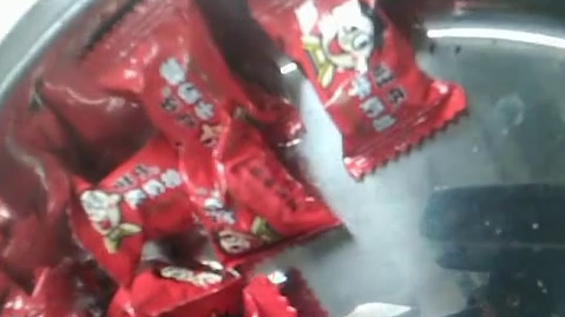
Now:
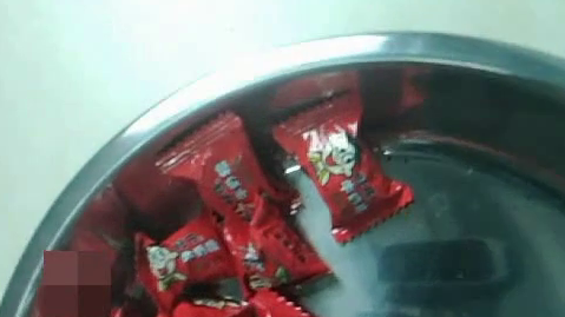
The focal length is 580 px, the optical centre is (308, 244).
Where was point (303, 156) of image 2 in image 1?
[296, 41]
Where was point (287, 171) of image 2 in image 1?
[282, 70]
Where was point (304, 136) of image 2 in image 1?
[298, 9]
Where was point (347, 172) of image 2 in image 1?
[360, 64]
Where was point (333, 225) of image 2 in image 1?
[344, 152]
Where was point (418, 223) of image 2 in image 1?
[474, 145]
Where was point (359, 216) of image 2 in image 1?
[382, 135]
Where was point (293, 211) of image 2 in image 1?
[290, 132]
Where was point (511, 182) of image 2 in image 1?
out of view
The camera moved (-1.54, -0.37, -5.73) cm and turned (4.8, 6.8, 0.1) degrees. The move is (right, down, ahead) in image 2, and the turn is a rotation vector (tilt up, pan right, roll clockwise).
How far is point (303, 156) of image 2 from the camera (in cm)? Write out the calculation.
Match in image 1: (296, 41)
Lens distortion: small
Without the rotation = (296, 41) rotated by (-4.8, -6.8, -0.1) degrees = (227, 93)
Disparity in x = 227 - 303 = -76 px
Pixels from centre = 227 - 308 = -81 px
Depth = (focal length · move right - pixels from centre · move ahead) / disparity = (580 · (-1.54) - (-81) · (-5.73)) / (-76) = (-893.2 - 464.13) / (-76) = -1357.33 / (-76) = 17.9 cm
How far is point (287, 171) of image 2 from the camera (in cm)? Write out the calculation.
Match in image 1: (282, 70)
Lens distortion: small
Without the rotation = (282, 70) rotated by (-4.8, -6.8, -0.1) degrees = (213, 120)
Disparity in x = 213 - 287 = -74 px
Pixels from centre = 213 - 308 = -95 px
Depth = (focal length · move right - pixels from centre · move ahead) / disparity = (580 · (-1.54) - (-95) · (-5.73)) / (-74) = (-893.2 - 544.35) / (-74) = -1437.55 / (-74) = 19.4 cm
